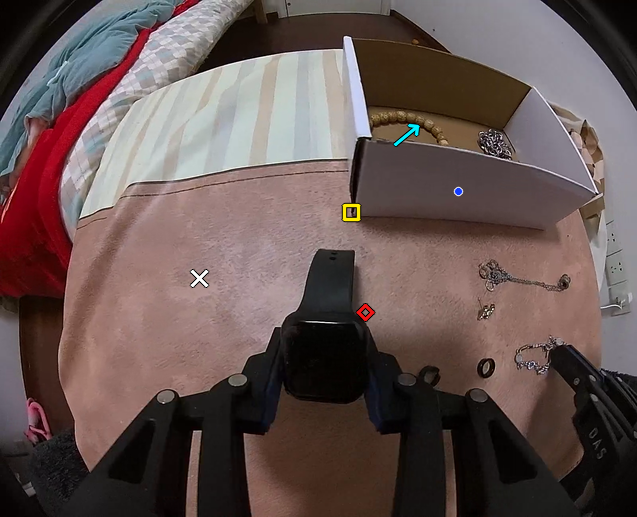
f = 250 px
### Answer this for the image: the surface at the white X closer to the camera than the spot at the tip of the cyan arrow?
Yes

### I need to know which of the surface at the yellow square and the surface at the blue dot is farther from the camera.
surface at the yellow square

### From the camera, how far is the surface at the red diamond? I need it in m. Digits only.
0.138

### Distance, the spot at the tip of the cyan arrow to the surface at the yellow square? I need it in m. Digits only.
0.111

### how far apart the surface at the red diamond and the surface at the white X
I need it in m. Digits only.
0.108

